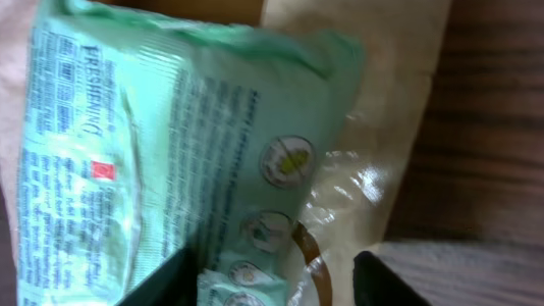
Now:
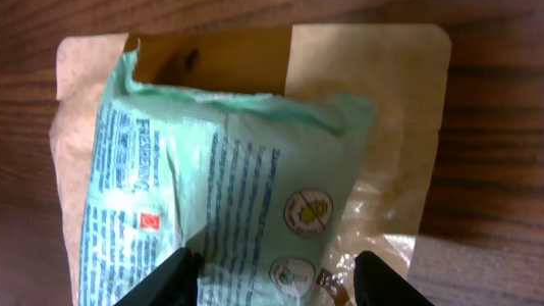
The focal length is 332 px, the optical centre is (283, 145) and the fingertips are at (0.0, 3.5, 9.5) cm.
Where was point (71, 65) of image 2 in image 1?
out of view
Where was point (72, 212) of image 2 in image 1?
[9, 156]
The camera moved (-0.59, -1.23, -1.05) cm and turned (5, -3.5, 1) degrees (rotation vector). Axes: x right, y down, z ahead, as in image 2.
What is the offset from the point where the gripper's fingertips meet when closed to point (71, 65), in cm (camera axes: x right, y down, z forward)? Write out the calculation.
Same point in image 1: out of view, so can't triangulate
Depth by eye ≈ 14.1 cm
Right of the camera = (x - centre x) × depth / focal length = (71 - 283) × 14.1 / 332 = -9.0 cm
Down from the camera = (y - centre y) × depth / focal length = (65 - 145) × 14.1 / 332 = -3.4 cm
Offset = (right, down, depth) - fingertips = (-9.0, -3.4, 14.1) - (0.0, 3.5, 9.5) = (-9.0, -6.9, 4.6) cm
Between the fingers? no
